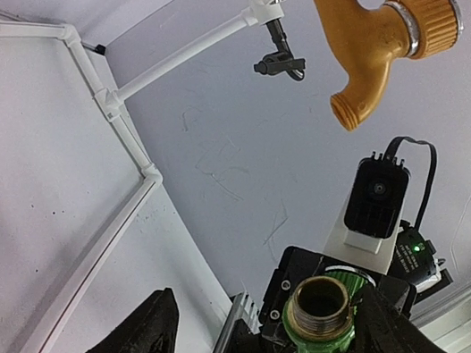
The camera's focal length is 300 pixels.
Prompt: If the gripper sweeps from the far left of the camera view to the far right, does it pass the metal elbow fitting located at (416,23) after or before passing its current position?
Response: after

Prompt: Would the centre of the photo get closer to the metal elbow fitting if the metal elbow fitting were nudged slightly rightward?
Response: no

